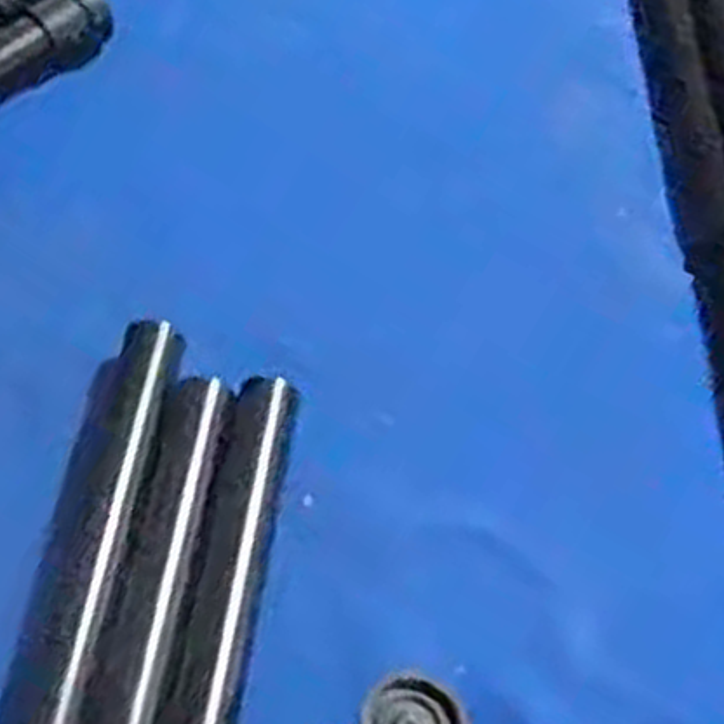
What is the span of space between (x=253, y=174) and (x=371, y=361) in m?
0.108

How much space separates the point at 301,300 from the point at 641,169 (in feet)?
0.549

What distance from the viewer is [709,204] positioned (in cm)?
61.3

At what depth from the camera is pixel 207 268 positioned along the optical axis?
0.588 meters

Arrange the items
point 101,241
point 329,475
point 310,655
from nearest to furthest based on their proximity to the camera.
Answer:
1. point 310,655
2. point 329,475
3. point 101,241

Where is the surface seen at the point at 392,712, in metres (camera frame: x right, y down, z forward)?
(0.010, 0.116, 0.454)

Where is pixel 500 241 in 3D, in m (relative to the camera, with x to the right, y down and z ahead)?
(0.059, -0.052, 0.603)

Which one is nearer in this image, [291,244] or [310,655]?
[310,655]

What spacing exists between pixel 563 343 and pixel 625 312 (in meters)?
0.031

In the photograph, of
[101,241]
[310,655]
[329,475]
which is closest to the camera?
[310,655]

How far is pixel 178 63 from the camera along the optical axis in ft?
2.114

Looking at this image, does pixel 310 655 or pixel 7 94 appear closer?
pixel 310 655

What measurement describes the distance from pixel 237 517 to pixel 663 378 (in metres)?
0.191

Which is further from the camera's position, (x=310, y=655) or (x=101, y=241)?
(x=101, y=241)

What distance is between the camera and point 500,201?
61.4 cm

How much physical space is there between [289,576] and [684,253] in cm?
23.2

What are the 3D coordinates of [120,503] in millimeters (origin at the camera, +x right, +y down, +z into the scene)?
(-89, 53, 498)

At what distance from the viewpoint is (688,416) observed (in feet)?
1.863

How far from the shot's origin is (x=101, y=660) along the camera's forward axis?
1.522 ft

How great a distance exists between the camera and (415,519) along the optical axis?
54.0cm

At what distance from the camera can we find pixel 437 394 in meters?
0.571

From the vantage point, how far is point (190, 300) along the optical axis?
58.0 cm

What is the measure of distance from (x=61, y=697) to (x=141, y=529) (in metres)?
0.069
